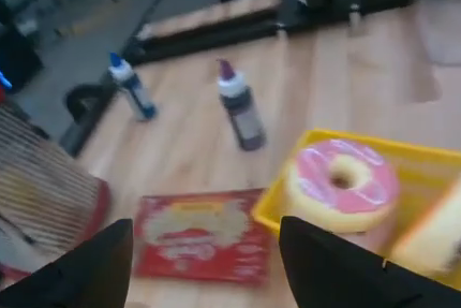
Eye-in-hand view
<question>Which way, right or left, would the small bottle @ 235,91 travel in the picture if someone kicked it straight at the pink-iced donut?</question>
<answer>right</answer>
<question>If a divider were set up midway between the small bottle @ 235,91 and the pink-iced donut, which compartment would the small bottle @ 235,91 end up in, from the camera's view: left or right?</question>
<answer>left</answer>
